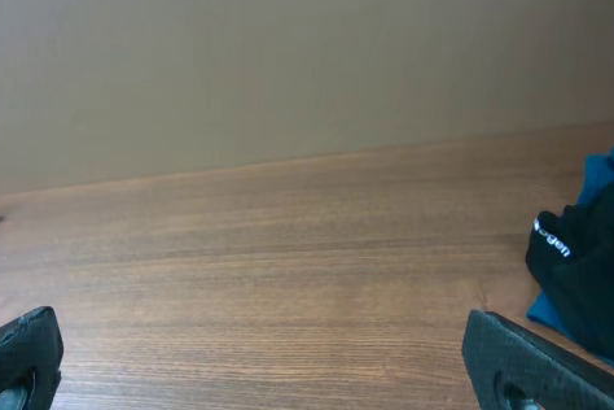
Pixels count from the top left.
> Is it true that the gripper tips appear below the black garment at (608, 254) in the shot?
Yes.
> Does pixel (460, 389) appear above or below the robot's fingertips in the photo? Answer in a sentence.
Pixel (460, 389) appears below the robot's fingertips in the photo.
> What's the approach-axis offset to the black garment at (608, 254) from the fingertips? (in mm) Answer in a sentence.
Only counting the approach direction, the black garment at (608, 254) is forward of the fingertip plane by 172 mm.
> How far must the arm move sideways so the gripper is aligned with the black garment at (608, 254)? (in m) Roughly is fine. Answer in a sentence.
To line the gripper up with the black garment at (608, 254), it needs to move 0.23 m right.
